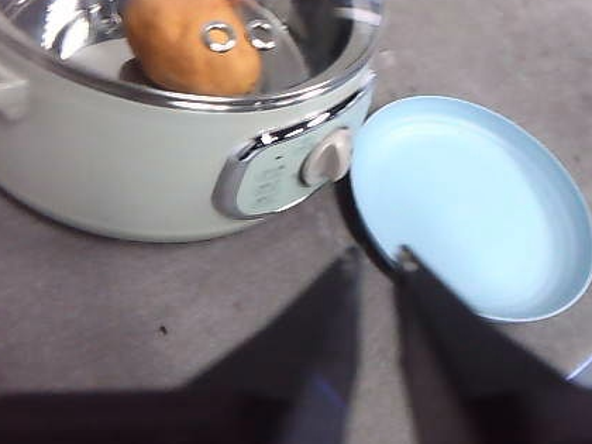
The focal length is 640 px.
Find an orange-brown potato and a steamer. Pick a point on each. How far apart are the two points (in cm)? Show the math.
Orange-brown potato: pixel (192, 31), depth ≈ 36.2 cm
Steamer: pixel (102, 165), depth ≈ 31.2 cm
Offset across the image ≈ 7.9 cm
Depth offset = 36.2 - 31.2 = 5.0 cm
Straight-line distance = sqrt(offset across the image^2 + depth offset^2) = sqrt(7.9^2 + 5.0^2) = 9.3 cm
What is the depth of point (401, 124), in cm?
51.5
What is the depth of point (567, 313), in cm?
46.4
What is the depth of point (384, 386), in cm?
38.0
